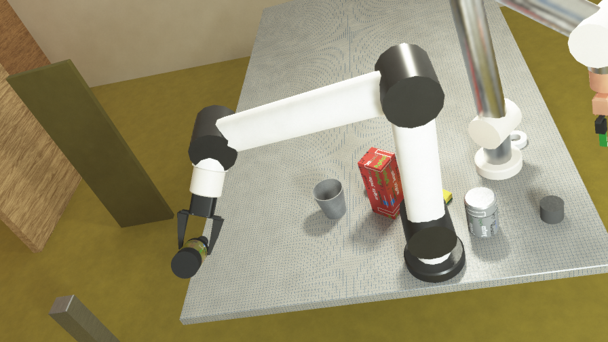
- depth at the can at column 482, row 212: 4.0 feet
- more distant of the cup at column 328, row 192 / the bottle at column 190, row 257: The cup
- the cylinder at column 552, row 210-to-point at column 211, row 281 depth gap: 0.7 feet
- distance camera to the point at column 200, row 152: 3.9 feet
- farther from camera (the point at column 474, row 66 vs the point at column 402, row 106): The point at column 474, row 66
- the point at column 425, row 302 or the point at column 372, row 159 farther away: The point at column 425, row 302
- the point at column 461, row 259 observed depth: 4.1 feet
